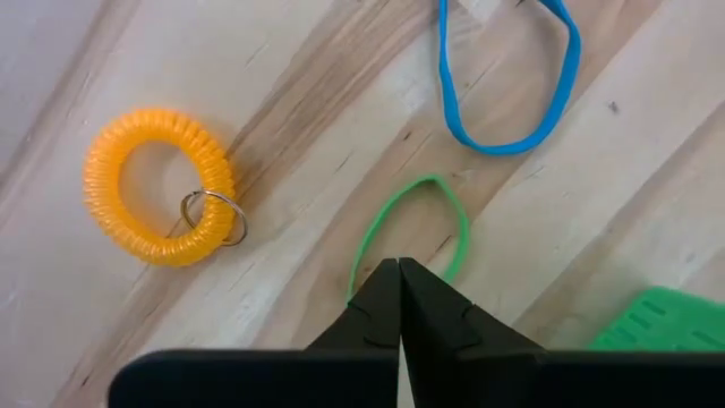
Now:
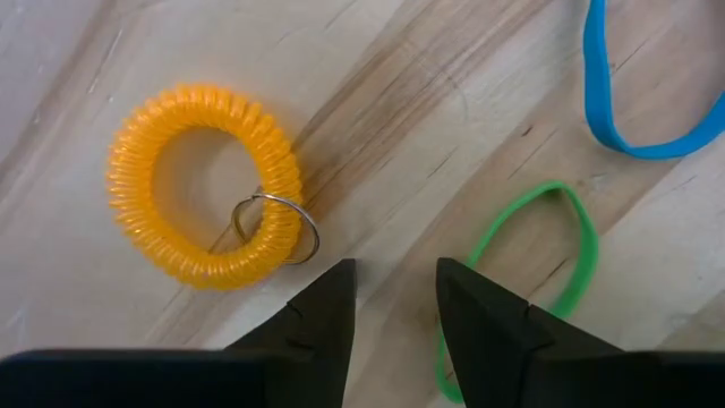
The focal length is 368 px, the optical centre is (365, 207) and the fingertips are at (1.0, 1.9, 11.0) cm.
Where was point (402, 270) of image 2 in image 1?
[320, 247]
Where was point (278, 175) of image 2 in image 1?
[213, 175]
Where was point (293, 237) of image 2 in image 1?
[229, 222]
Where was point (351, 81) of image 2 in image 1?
[269, 102]
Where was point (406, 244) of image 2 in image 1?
[321, 227]
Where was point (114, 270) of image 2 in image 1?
[91, 254]
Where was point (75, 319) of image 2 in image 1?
[61, 296]
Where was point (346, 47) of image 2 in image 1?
[263, 76]
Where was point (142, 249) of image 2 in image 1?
[111, 236]
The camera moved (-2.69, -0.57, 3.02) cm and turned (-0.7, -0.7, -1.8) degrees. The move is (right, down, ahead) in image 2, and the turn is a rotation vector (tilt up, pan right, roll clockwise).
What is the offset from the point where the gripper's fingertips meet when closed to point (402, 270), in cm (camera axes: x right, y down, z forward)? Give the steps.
Same point in image 1: (320, 247)
Lens distortion: small
Corrected for the turn = (320, 247) rotated by (0.7, 0.7, 1.8) degrees = (323, 241)
Disparity in x = 323 - 402 = -79 px
Pixels from centre = 323 - 365 = -42 px
Depth = (focal length · move right - pixels from centre · move ahead) / disparity = (368 · (-2.69) - (-42) · 3.02) / (-79) = (-989.92 - (-126.84)) / (-79) = -863.08 / (-79) = 10.9 cm
Right of the camera = (x - centre x) · depth / focal length = (402 - 365) · 10.9 / 368 = 1.1 cm
Down from the camera = (y - centre y) · depth / focal length = (270 - 207) · 10.9 / 368 = 1.9 cm
From the fingertips = (right, down, depth) - fingertips = (1.1, 1.9, 10.9) - (1.0, 1.9, 11.0) = (0.1, 0.0, -0.1) cm
If I closed now, would that point be between the fingertips? yes
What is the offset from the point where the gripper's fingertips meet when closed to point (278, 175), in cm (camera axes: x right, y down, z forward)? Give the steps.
Same point in image 1: (213, 175)
Lens distortion: small
Corrected for the turn = (213, 175) rotated by (0.7, 0.7, 1.8) degrees = (219, 166)
Disparity in x = 219 - 278 = -59 px
Pixels from centre = 219 - 365 = -146 px
Depth = (focal length · move right - pixels from centre · move ahead) / disparity = (368 · (-2.69) - (-146) · 3.02) / (-59) = (-989.92 - (-440.92)) / (-59) = -549 / (-59) = 9.3 cm
Right of the camera = (x - centre x) · depth / focal length = (278 - 365) · 9.3 / 368 = -2.2 cm
Down from the camera = (y - centre y) · depth / focal length = (175 - 207) · 9.3 / 368 = -0.8 cm
From the fingertips = (right, down, depth) - fingertips = (-2.2, -0.8, 9.3) - (1.0, 1.9, 11.0) = (-3.2, -2.7, -1.7) cm
If I closed now, would that point be between the fingertips? no
